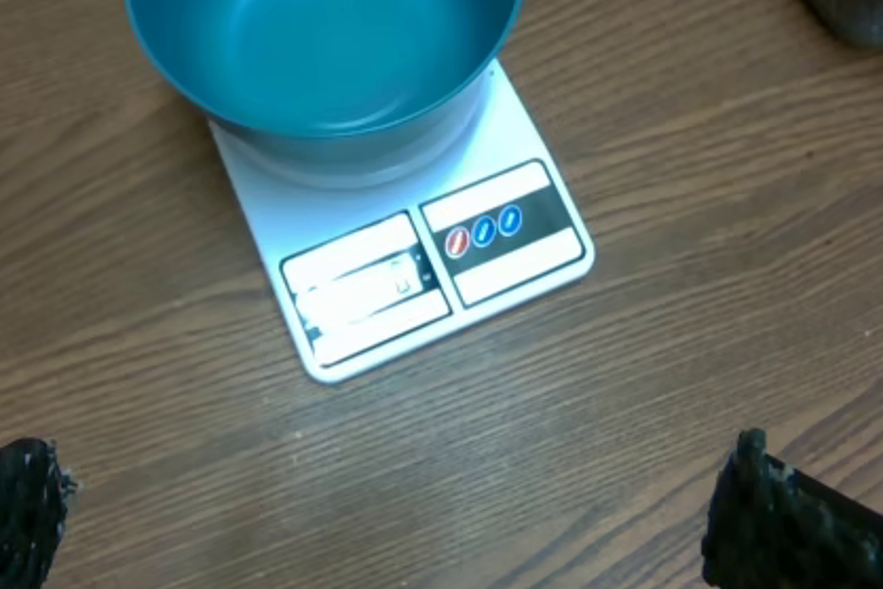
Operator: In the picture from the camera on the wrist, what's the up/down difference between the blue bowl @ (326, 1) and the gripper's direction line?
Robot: 2.7 cm up
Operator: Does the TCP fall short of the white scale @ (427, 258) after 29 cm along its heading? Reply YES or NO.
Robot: NO
